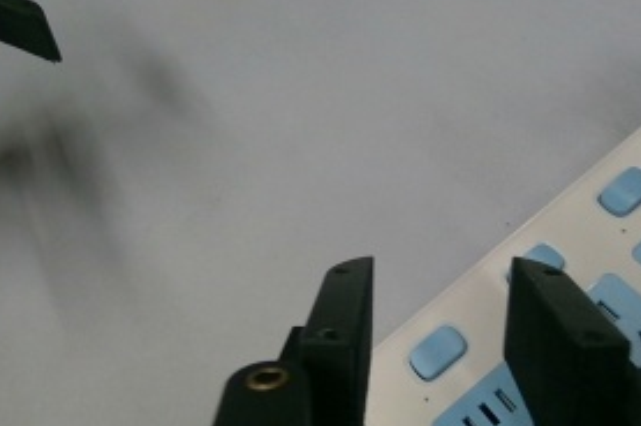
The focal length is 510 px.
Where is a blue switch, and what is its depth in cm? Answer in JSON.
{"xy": [438, 350], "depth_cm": 16.3}
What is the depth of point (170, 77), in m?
0.313
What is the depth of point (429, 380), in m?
0.161
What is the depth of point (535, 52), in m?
0.245
